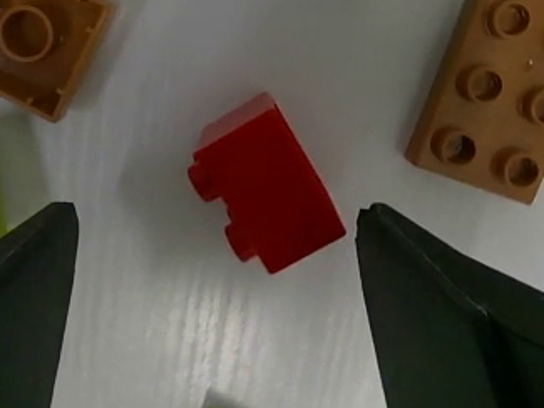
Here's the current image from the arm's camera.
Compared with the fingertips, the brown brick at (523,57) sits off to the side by 7.2 centimeters right.
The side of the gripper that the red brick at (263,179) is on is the right.
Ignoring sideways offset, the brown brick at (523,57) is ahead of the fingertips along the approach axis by 3.1 centimeters.
